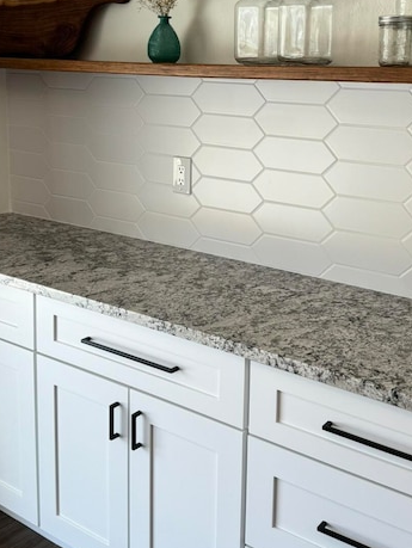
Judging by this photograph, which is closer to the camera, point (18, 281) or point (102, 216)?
point (18, 281)

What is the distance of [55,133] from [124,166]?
381 mm

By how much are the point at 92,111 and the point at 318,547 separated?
5.39 feet

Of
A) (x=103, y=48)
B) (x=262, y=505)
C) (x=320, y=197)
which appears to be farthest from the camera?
(x=103, y=48)

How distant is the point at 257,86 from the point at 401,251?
2.13 feet

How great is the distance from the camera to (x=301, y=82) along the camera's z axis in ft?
6.59

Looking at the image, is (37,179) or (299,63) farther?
(37,179)

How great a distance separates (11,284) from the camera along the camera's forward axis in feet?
7.01

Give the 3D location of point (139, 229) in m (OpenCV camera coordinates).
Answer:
(-0.23, -0.16, 2.56)

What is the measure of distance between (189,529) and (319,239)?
84 cm

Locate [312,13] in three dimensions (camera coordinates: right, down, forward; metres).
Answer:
(0.28, -0.69, 1.83)

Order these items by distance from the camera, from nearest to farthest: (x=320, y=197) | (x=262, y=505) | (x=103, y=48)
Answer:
1. (x=262, y=505)
2. (x=320, y=197)
3. (x=103, y=48)

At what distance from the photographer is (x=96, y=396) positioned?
200 cm

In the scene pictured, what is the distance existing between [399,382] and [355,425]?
0.14m

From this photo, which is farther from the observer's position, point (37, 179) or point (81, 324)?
point (37, 179)

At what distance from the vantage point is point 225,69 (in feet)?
6.21

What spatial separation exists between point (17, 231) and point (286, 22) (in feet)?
4.36

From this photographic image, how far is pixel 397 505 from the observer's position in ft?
4.89

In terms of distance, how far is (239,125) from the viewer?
2.19m

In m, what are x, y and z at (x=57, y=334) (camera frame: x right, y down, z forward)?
(-0.41, 0.16, 2.06)

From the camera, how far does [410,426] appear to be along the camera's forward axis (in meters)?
1.44

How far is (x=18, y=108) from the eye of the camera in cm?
284

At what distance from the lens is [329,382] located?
1.51 meters
